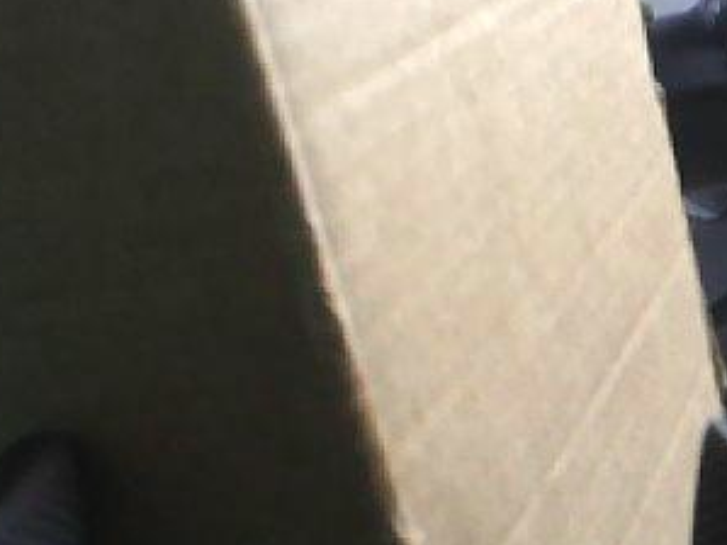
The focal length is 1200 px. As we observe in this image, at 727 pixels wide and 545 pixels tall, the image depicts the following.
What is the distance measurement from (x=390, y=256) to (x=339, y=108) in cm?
1.6

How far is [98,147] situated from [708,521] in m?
0.07

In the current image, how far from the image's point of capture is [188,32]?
0.10 m

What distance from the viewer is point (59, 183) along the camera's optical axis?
10.9 centimetres

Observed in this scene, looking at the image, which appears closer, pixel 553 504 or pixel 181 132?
pixel 181 132

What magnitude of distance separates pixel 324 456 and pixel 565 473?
50mm

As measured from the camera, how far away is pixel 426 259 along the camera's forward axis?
123 mm

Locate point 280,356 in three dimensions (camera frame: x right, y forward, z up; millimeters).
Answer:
(-7, 108, -7)

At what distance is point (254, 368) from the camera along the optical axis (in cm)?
10.9

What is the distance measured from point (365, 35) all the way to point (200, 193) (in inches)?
0.95

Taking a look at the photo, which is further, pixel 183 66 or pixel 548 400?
pixel 548 400

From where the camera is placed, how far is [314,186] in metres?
0.10

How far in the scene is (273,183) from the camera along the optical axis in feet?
0.33

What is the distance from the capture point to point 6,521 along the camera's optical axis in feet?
0.32

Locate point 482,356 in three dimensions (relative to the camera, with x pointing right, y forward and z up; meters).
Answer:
(0.013, 0.132, -0.009)

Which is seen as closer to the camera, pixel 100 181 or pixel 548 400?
pixel 100 181

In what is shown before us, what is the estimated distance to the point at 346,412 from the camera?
108mm

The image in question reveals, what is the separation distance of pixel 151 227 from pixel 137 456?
2.4cm

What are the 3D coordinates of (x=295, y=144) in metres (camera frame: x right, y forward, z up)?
(-0.006, 0.102, 0.011)

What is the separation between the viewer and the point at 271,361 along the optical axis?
0.11 m

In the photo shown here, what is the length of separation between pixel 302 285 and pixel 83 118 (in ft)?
0.08
